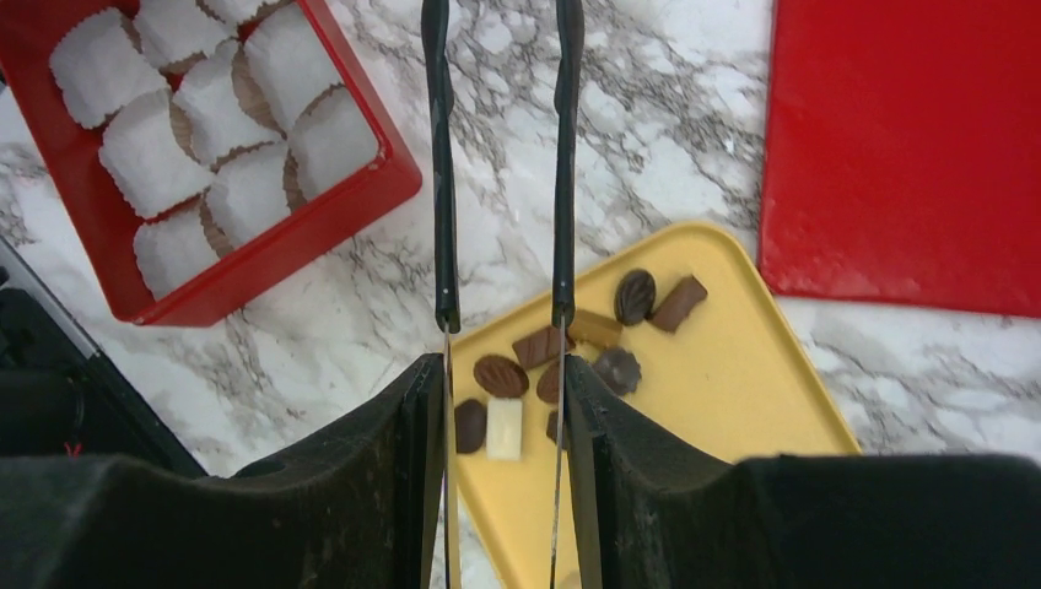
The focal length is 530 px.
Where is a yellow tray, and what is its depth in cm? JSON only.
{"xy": [732, 389], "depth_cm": 31.8}
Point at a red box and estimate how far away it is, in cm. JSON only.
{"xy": [319, 215], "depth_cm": 31.8}
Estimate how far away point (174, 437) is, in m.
0.38
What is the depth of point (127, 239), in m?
0.36
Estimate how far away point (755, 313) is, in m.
0.32
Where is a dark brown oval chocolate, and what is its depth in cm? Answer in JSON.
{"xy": [500, 374], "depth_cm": 32.5}
